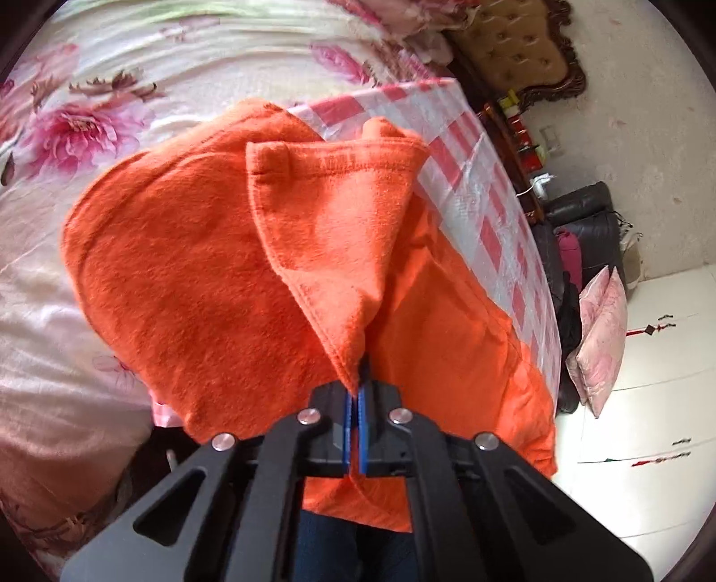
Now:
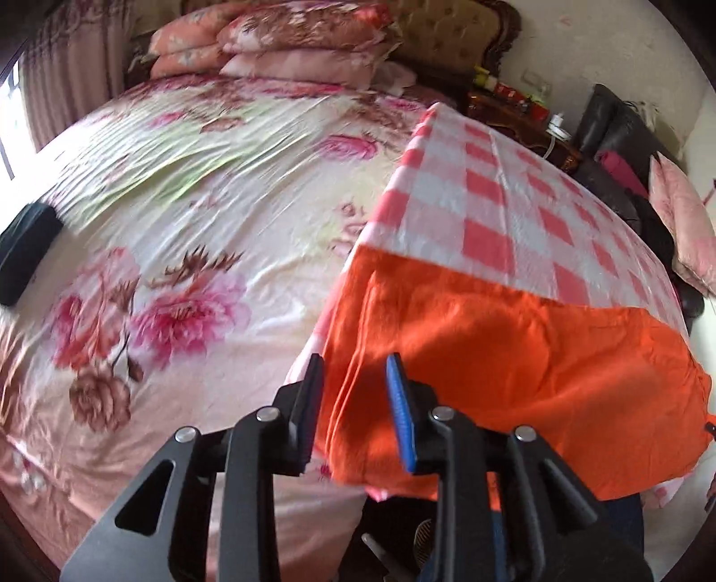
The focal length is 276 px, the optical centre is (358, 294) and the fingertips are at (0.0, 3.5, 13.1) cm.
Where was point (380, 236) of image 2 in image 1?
[303, 122]
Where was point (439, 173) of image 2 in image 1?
[409, 118]
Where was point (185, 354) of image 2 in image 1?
[56, 169]
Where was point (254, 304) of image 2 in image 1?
[145, 145]
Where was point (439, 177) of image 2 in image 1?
[406, 120]
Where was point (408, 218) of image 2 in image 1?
[346, 125]
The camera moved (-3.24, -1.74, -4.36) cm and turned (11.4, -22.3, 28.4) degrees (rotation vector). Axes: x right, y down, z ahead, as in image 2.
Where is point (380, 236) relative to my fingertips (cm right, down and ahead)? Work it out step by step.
In image 1: (303, 122)
Lens distortion: too large to triangulate
Estimated depth ≈ 21.7 cm
Right of the camera ≈ 1.8 cm
Down from the camera ≈ -4.7 cm
From the fingertips = (right, down, depth) − fingertips = (1.8, -4.7, 21.7) − (0.0, 3.5, 13.1) = (1.8, -8.2, 8.6) cm
Between the fingers? no
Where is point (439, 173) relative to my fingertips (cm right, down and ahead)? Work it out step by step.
In image 1: (409, 118)
Lens distortion: too large to triangulate
Estimated depth ≈ 29.2 cm
Right of the camera ≈ 9.5 cm
Down from the camera ≈ -14.2 cm
From the fingertips = (right, down, depth) − fingertips = (9.5, -14.2, 29.2) − (0.0, 3.5, 13.1) = (9.5, -17.7, 16.1) cm
Between the fingers? no
